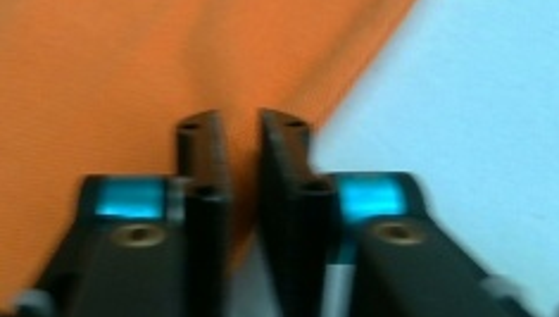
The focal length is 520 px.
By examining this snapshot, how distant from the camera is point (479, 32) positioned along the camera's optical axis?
0.15 m

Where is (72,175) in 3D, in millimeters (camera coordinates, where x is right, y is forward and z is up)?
(-46, 109, -4)

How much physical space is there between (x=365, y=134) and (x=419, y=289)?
66 millimetres

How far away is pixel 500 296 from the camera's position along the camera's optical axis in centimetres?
6.7

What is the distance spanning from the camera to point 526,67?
14.0 cm

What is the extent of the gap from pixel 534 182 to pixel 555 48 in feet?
0.14

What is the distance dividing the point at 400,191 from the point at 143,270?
0.137 feet

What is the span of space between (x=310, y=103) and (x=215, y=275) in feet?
0.17

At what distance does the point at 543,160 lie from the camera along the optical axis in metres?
0.13

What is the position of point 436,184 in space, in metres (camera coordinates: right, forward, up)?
(0.034, 0.121, -0.006)

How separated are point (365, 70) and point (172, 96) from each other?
0.05m

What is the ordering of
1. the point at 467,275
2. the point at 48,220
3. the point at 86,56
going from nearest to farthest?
the point at 467,275 → the point at 48,220 → the point at 86,56

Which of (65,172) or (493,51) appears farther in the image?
(493,51)

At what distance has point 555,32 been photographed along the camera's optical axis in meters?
0.15

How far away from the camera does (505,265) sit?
112mm

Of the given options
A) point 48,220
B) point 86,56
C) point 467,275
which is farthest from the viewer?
point 86,56

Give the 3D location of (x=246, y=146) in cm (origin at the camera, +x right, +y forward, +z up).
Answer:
(-0.7, 10.9, 0.2)

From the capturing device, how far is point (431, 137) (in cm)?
12.7

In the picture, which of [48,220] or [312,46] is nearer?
[48,220]

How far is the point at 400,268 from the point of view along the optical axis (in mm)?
68

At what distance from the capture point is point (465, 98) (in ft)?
0.44

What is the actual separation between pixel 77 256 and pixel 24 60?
0.07 meters

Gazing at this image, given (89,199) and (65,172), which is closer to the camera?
(89,199)
